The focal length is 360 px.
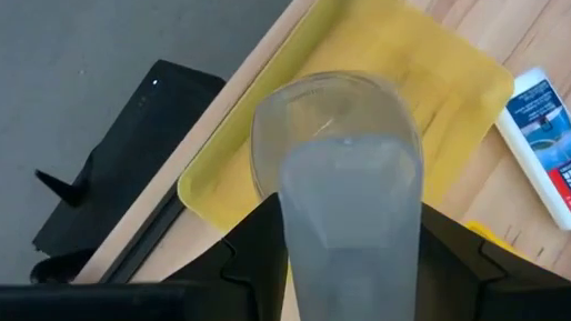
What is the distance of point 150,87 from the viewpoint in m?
0.774

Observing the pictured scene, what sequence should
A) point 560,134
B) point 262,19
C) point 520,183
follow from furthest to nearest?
1. point 262,19
2. point 520,183
3. point 560,134

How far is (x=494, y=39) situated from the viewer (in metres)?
0.358

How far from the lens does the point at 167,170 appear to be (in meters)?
0.377

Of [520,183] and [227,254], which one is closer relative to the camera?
[227,254]

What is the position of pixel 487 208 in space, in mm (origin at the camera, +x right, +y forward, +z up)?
(201, 345, -48)

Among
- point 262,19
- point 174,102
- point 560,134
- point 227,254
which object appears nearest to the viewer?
point 227,254

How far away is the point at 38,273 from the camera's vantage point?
348 mm

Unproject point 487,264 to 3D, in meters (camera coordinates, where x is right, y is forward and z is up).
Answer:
(0.036, 0.062, -0.019)

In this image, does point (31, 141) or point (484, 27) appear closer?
point (484, 27)

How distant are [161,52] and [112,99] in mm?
239

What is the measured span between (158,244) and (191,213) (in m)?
0.045

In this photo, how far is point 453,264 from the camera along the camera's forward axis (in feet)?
0.220

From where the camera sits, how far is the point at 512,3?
1.177 feet

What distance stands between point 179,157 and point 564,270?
400mm

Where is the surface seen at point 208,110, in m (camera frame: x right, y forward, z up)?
(-0.080, 0.381, 0.052)

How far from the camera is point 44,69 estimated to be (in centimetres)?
134.4

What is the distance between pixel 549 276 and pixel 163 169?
36.2 cm

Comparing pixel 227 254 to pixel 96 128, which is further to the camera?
pixel 96 128

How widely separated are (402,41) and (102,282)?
37.6cm

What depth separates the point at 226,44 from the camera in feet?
4.198

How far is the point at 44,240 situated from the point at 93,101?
679 mm

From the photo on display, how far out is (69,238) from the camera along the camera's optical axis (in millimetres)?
769
